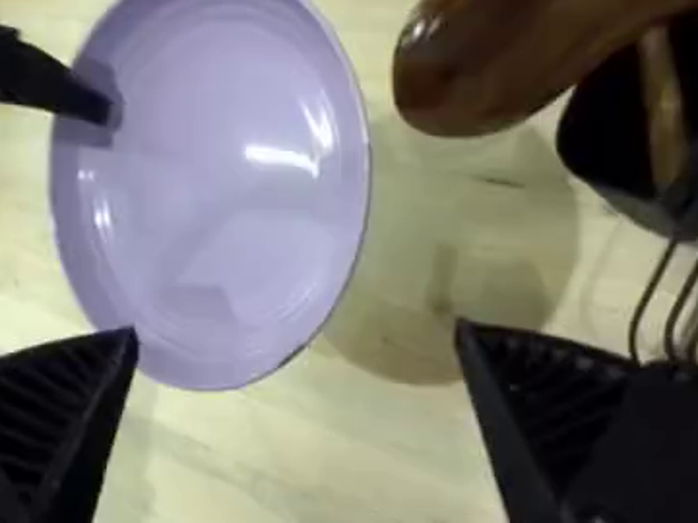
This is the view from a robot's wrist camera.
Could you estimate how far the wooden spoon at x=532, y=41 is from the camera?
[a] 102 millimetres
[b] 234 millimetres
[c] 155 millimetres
b
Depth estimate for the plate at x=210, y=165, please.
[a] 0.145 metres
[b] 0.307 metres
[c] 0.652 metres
b
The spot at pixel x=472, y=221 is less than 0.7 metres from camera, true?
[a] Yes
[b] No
a
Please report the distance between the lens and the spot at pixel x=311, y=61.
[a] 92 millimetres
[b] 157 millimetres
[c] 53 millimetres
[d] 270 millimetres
d
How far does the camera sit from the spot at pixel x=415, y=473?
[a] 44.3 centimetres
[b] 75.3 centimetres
a
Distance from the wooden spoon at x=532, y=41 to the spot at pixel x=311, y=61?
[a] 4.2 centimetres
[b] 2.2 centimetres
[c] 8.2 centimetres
c
